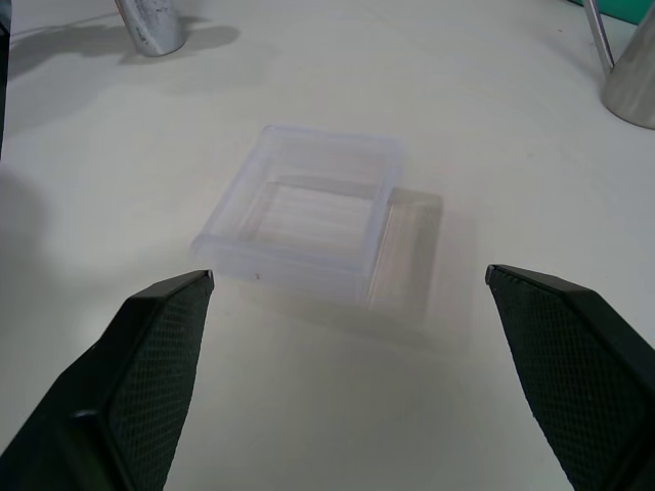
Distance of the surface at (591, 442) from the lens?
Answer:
6.5 centimetres
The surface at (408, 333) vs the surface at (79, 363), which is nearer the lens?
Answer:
The surface at (79, 363)
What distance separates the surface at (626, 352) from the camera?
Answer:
6.1 centimetres
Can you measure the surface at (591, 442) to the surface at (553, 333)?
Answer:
1.9 centimetres
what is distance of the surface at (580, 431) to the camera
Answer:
6.8 centimetres
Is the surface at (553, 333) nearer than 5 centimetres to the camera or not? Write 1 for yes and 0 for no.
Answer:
0
